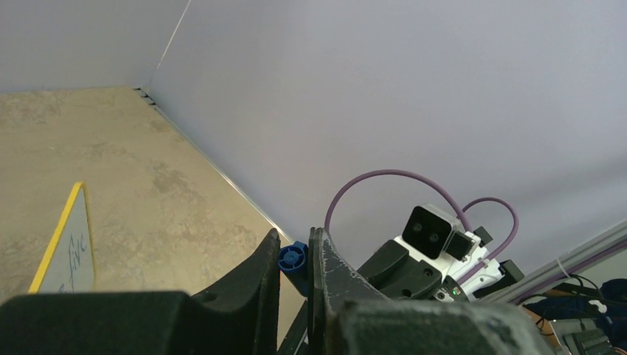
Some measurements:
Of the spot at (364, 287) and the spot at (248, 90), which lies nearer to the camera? the spot at (364, 287)
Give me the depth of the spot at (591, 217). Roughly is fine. about 617 millimeters
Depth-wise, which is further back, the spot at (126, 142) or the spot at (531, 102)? the spot at (126, 142)
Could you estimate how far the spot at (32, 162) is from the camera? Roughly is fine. about 531 millimeters
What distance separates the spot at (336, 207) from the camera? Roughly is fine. about 806 millimeters
